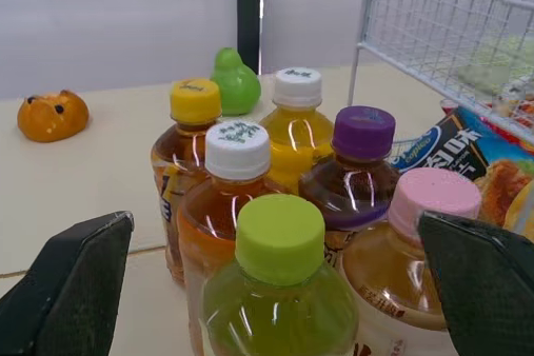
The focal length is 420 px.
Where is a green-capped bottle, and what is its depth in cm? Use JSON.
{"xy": [279, 343], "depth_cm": 13.9}
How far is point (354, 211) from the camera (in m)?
0.209
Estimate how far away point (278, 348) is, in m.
0.139
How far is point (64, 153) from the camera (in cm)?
48.8
